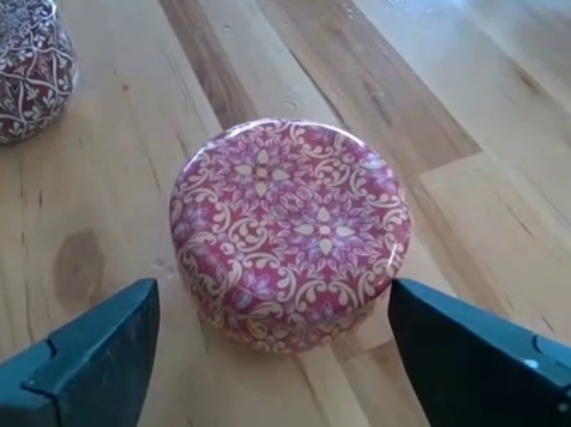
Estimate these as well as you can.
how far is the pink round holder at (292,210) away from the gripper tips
2.1 cm
